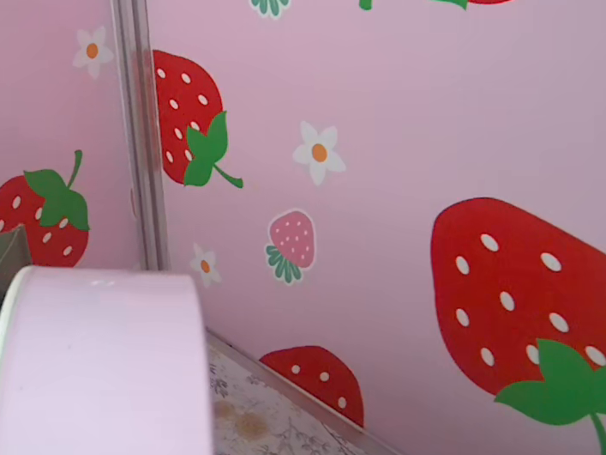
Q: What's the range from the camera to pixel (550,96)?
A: 50.5 centimeters.
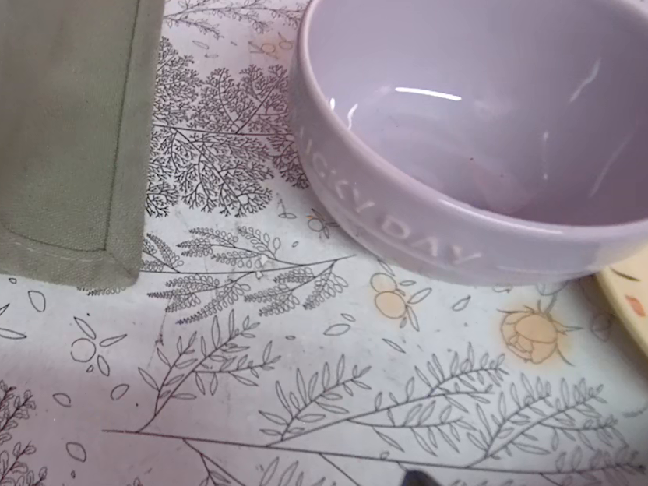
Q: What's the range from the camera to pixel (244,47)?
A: 24.4 centimeters.
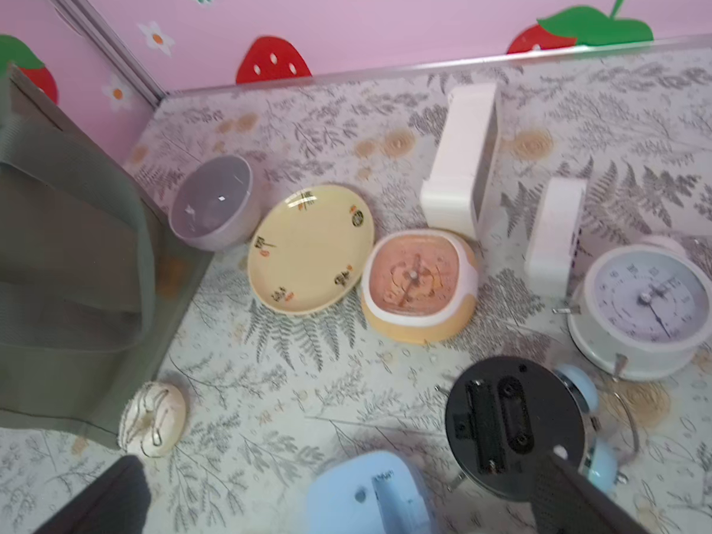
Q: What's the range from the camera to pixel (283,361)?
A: 40.2 centimeters.
